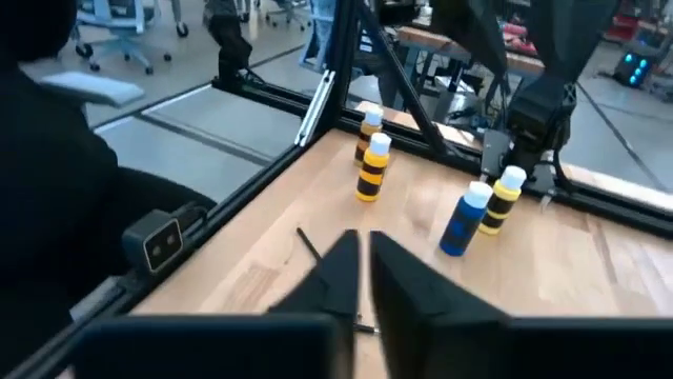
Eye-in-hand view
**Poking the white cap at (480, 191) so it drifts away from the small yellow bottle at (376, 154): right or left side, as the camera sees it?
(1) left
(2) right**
1

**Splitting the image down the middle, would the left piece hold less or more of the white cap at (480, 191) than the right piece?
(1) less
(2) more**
1

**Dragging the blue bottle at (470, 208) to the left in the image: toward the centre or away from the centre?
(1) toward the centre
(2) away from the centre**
1

